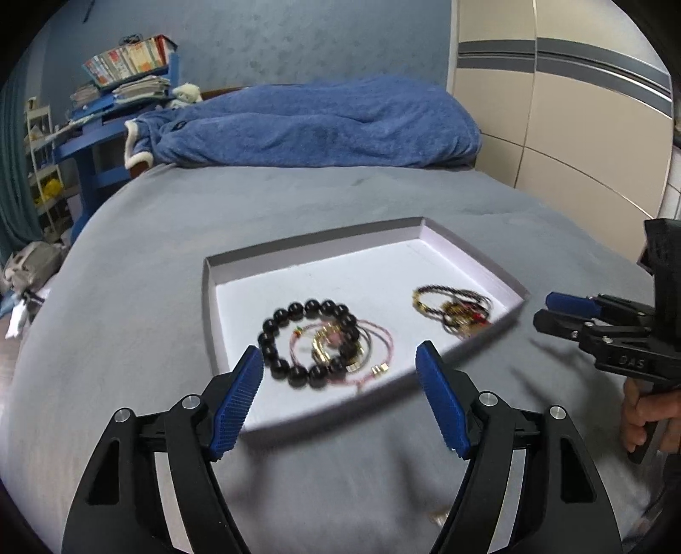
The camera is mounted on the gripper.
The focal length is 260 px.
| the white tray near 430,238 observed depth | 35.0 centimeters. |
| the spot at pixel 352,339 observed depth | 19.4 centimeters. |
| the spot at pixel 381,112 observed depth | 87.9 centimeters. |
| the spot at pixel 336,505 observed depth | 11.0 centimeters. |
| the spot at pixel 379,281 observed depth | 28.2 centimeters. |
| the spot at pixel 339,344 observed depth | 19.2 centimeters. |
